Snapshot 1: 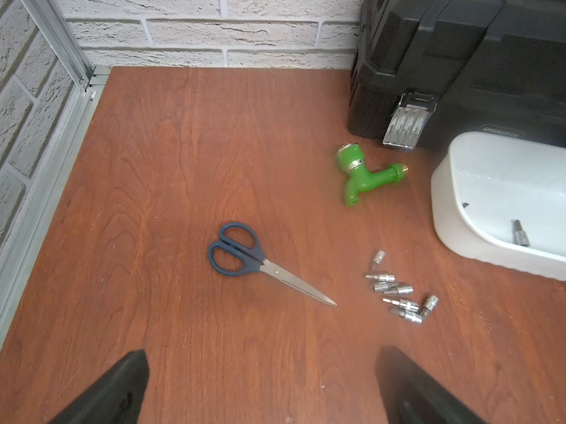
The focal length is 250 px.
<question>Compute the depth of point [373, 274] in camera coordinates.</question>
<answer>320 mm</answer>
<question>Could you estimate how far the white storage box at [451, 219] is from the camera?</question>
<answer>317 mm</answer>
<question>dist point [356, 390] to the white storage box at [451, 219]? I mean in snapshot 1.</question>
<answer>217 mm</answer>
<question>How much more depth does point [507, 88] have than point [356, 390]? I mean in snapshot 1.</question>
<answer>63 mm</answer>
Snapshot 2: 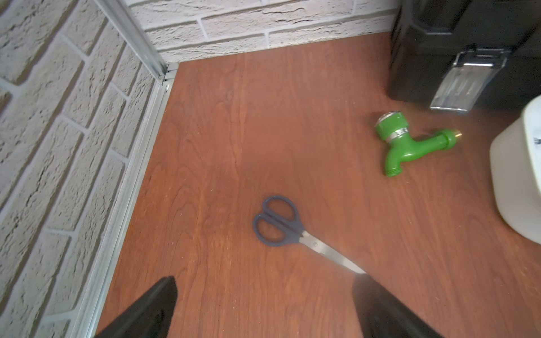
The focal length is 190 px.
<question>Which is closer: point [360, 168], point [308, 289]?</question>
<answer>point [308, 289]</answer>
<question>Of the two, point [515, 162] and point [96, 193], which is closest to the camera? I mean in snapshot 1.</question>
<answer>point [96, 193]</answer>
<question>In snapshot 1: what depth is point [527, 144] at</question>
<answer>372 mm</answer>
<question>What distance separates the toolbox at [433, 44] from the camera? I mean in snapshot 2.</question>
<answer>224 mm</answer>
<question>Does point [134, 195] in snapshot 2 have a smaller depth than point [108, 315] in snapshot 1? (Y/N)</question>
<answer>N</answer>
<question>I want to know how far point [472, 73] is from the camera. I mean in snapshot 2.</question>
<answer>234 mm</answer>
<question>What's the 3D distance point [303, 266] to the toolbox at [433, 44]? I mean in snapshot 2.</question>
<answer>298 mm</answer>
